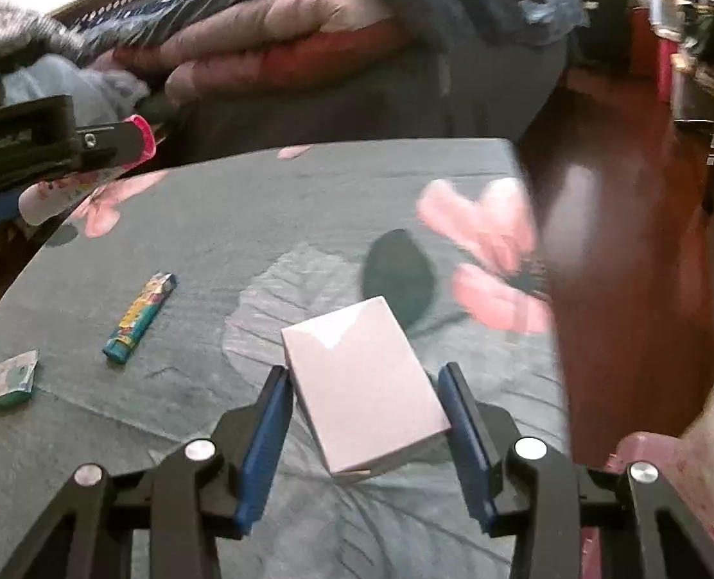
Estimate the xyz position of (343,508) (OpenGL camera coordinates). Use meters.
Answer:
(-0.006, -0.095, -0.152)

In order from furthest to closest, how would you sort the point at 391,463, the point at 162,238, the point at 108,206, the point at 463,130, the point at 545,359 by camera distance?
the point at 463,130 > the point at 108,206 > the point at 162,238 > the point at 545,359 > the point at 391,463

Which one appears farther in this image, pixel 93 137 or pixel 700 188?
pixel 700 188

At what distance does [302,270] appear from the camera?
0.262 meters

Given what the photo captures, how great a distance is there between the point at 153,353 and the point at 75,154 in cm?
16.0

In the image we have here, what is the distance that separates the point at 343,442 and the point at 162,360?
176 mm

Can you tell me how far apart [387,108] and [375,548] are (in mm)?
518

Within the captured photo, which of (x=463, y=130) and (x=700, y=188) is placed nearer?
(x=463, y=130)

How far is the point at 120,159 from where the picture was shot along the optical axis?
0.137m

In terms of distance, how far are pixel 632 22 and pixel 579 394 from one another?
7.844 feet

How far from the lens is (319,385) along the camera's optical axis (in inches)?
4.29

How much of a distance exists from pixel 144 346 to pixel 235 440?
7.78 inches

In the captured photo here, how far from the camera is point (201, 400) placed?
0.663ft

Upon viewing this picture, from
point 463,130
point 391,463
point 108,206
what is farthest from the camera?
point 463,130

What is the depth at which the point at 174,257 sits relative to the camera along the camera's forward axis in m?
0.302

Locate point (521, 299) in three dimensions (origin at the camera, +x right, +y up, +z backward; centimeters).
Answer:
(9.4, -0.6, -21.4)

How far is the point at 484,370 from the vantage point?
18.8cm

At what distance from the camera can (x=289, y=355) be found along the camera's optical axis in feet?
0.381

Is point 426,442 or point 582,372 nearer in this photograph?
point 426,442

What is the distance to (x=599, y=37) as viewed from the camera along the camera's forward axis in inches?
67.82

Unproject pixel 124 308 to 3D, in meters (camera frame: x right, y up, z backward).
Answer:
(-0.181, -0.016, -0.268)

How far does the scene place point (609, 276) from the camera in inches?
34.28

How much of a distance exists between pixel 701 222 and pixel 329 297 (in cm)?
134.7
